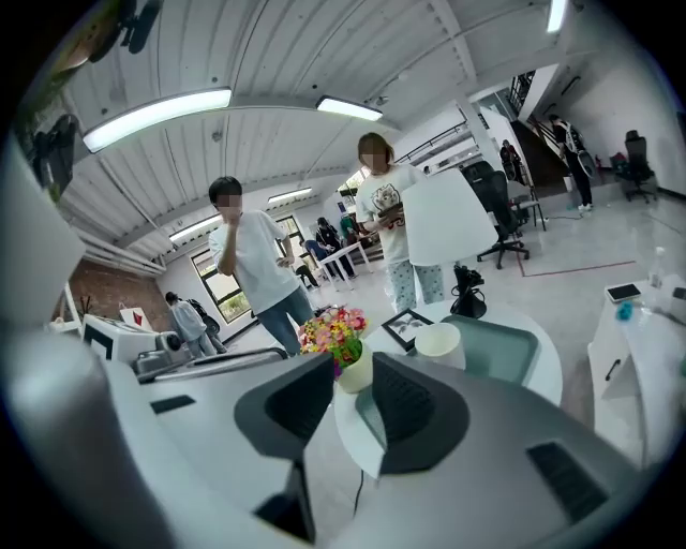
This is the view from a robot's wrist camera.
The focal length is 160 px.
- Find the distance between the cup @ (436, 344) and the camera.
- about 0.242 metres
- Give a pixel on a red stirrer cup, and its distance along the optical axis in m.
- not visible
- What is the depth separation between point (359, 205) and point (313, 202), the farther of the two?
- about 3.920 metres
